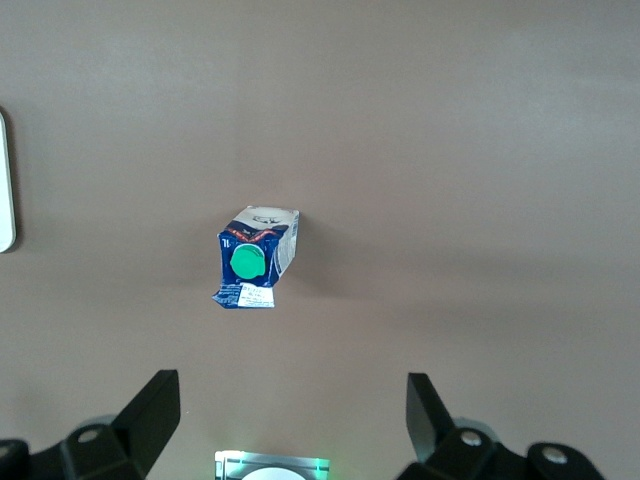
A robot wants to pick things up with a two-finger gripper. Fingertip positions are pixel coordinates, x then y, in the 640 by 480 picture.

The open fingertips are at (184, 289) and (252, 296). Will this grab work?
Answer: No

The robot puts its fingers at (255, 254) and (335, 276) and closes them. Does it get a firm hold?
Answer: No

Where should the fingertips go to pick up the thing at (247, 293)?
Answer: [[216, 263], [286, 268]]

